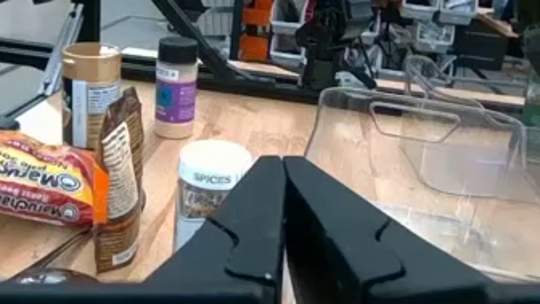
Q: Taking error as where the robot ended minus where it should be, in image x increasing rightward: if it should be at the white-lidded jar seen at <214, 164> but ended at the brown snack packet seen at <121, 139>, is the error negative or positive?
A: negative
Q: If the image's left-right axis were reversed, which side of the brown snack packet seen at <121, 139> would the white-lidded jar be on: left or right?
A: left
